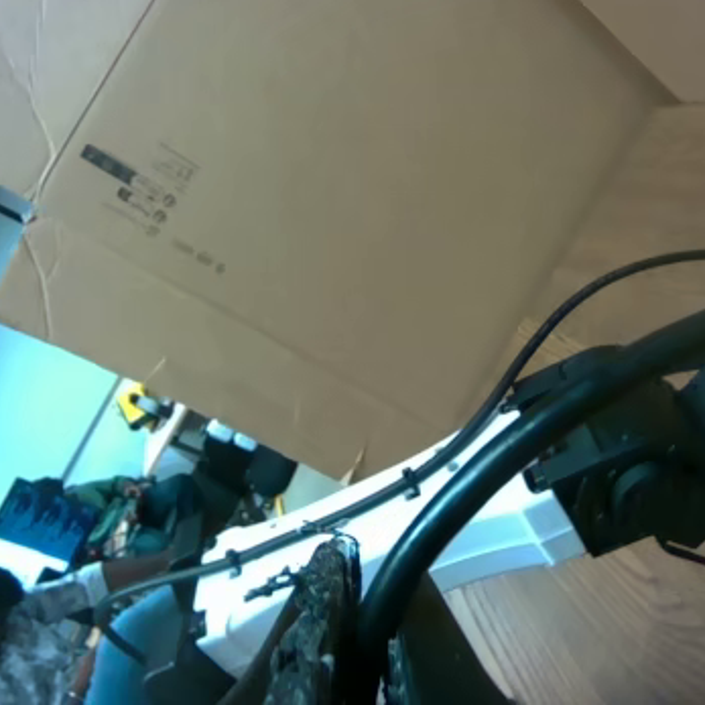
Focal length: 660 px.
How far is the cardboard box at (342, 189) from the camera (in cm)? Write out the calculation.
Real size ~ 65.5 cm
Edges: (120, 51), (525, 303)
Size in pixels = sqrt((525 - 120)**2 + (303 - 51)**2) = 477 px
Depth = focal length * real size / size in pixels = 660 * 65.5 / 477 = 90.6 cm
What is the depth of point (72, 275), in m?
0.809
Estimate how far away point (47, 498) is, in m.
2.306
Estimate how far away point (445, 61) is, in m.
0.889
